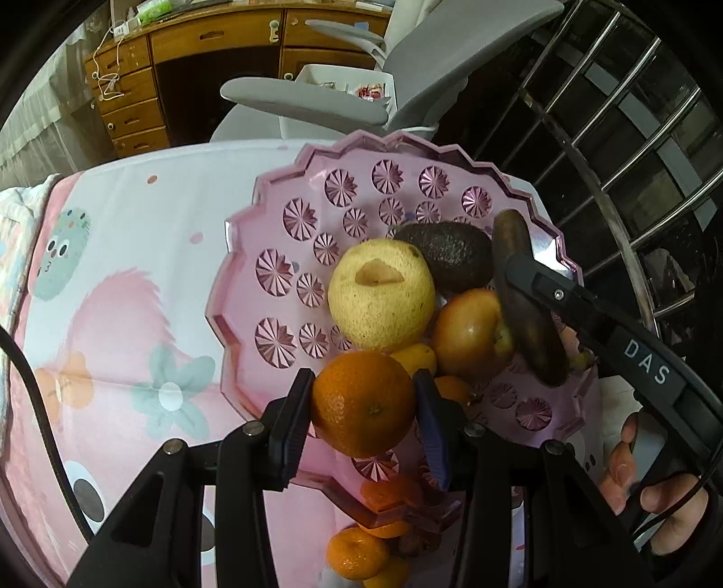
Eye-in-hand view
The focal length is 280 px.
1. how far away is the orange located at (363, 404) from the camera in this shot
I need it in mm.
roughly 97 millimetres
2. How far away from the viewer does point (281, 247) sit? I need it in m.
roughly 0.165 metres
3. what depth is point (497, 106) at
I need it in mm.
roughly 537 millimetres
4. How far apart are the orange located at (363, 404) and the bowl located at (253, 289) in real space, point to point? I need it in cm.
roughly 8.7 centimetres
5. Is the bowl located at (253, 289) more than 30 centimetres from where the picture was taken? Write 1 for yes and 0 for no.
0
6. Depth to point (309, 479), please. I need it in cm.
roughly 10.3 centimetres
